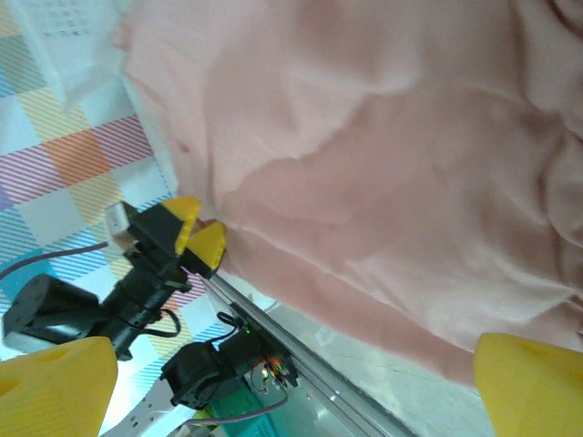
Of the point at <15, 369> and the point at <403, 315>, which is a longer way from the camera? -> point at <403, 315>
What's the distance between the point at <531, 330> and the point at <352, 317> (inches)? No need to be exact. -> 5
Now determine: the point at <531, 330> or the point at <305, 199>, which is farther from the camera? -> point at <305, 199>
